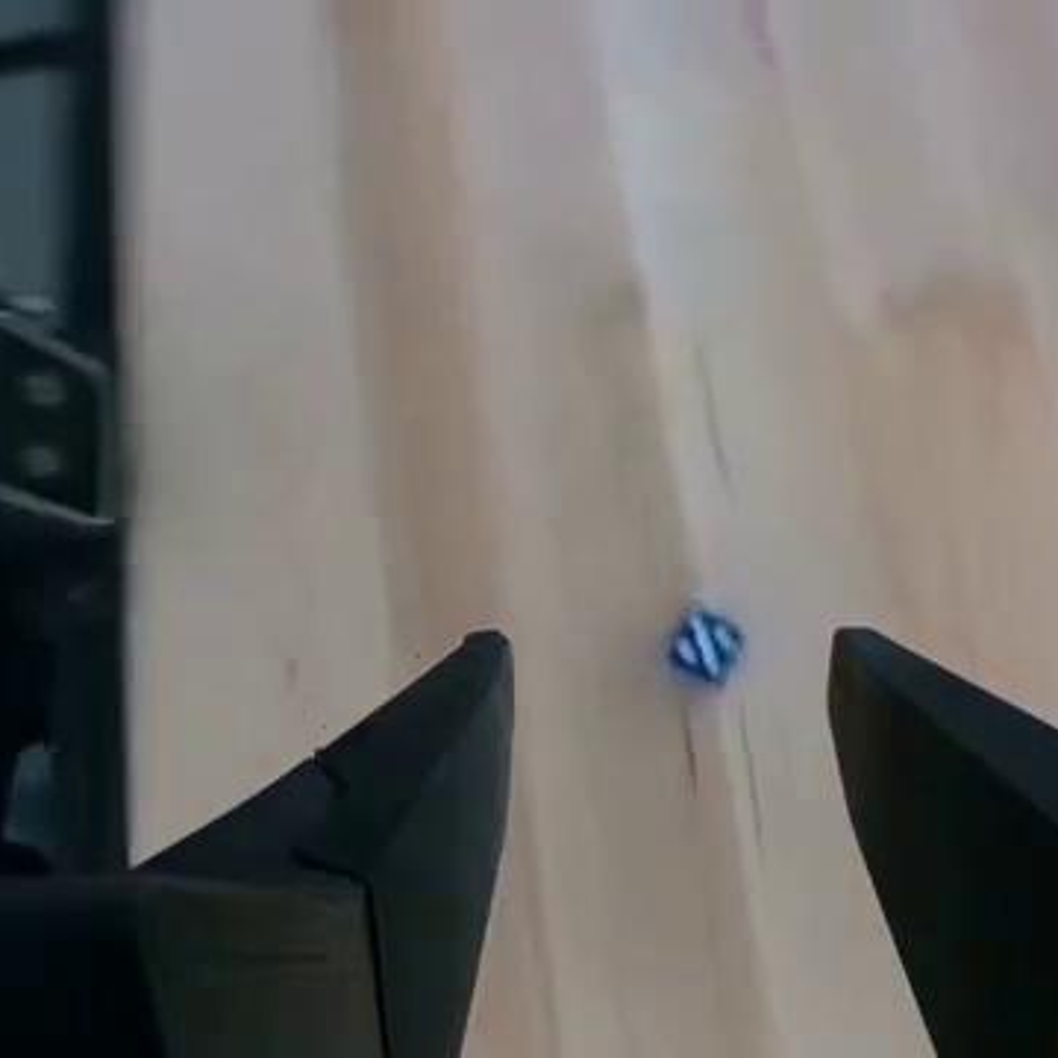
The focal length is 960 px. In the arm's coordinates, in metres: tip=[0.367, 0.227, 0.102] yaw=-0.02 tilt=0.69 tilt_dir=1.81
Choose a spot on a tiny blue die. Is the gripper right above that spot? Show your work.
Tiny blue die: pixel (703, 648)
Where the gripper would land: (753, 755)
Offset right in the image ≈ -0.008 m
Offset up in the image ≈ 0.022 m
Image right, in the arm's axes = (cos(yaw), sin(yaw)) = (cos(-0.02), sin(-0.02)) = (1.000, -0.020)
Image up, in the arm's axes = (-sin(yaw), cos(yaw)) = (0.020, 1.000)
Move = offset right · image right + offset up · image up = -0.008 · (1.000, -0.020) + 0.022 · (0.020, 1.000) = (-0.008, 0.022) m
Goal = tip + move = (0.367, 0.227) + (-0.008, 0.022) = (0.359, 0.249) m
Distance to move = √((-0.008)² + 0.022²) = 0.023 m
Lined up (within 0.02 m)? 0.023 ≥ 0.02, so no
